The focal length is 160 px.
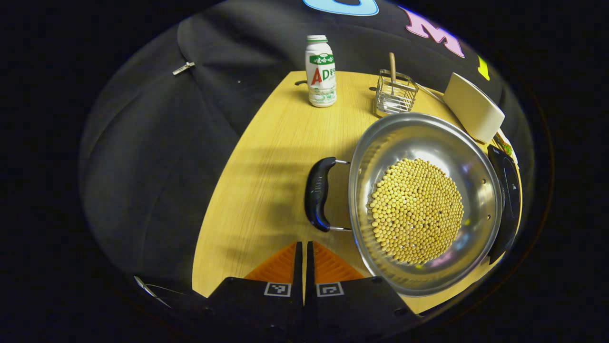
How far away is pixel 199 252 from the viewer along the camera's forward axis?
0.553 feet

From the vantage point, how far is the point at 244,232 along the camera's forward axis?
0.608ft

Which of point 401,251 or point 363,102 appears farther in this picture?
point 363,102

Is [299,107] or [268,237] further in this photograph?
[299,107]

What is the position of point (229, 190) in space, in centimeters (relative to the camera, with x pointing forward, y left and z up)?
(22.4, 12.0, -3.0)

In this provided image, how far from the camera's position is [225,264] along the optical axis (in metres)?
0.159

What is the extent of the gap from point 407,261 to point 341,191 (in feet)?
0.478

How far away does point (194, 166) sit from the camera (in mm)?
492

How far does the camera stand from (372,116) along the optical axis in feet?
0.945

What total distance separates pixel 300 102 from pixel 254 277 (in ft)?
1.249

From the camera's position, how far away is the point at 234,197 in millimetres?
217

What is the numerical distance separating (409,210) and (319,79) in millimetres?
301

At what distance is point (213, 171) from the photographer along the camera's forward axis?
0.578m

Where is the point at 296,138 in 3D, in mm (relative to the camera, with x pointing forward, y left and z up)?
(270, 13, 74)

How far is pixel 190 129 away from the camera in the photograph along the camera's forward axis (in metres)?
0.432

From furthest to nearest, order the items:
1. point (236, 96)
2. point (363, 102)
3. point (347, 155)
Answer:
point (236, 96)
point (363, 102)
point (347, 155)

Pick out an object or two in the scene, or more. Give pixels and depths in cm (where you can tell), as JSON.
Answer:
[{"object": "wooden table", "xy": [271, 157], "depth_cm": 25.1}, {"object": "white toaster", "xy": [474, 107]}, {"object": "white bottle", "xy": [320, 72], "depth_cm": 22.7}, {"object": "wire basket", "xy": [395, 93]}]

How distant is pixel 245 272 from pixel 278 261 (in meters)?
0.107
